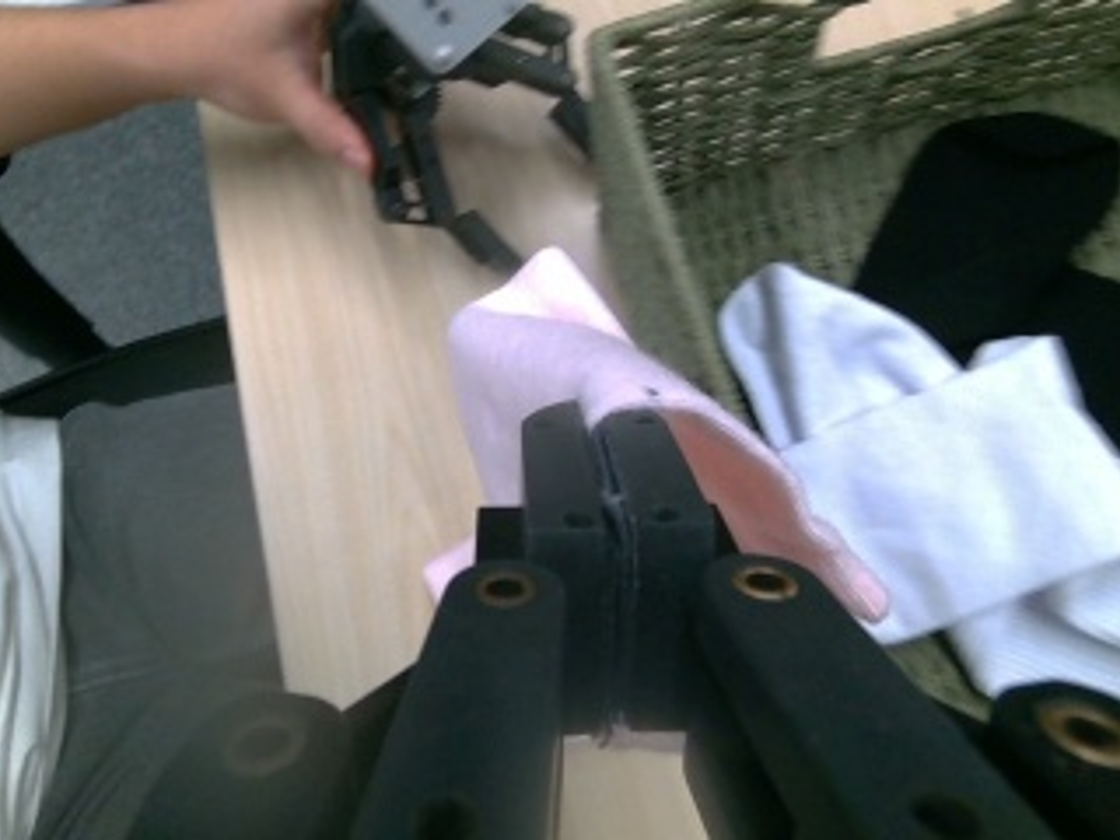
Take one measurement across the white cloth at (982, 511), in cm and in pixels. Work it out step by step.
Real span ≈ 11.3 cm
Edges: (951, 626), (1030, 339)
Apparent span = sqrt((1030 - 951)^2 + (626 - 339)^2) = 298 px
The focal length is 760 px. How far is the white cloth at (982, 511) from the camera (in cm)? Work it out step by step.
Distance from the camera = focal length * real span / apparent span = 760 * 11.3 / 298 = 28.8 cm
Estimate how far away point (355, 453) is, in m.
0.356
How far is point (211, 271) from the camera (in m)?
1.226
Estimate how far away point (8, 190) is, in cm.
135.3
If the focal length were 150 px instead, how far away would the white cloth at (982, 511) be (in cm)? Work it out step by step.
Distance from the camera = focal length * real span / apparent span = 150 * 11.3 / 298 = 5.7 cm
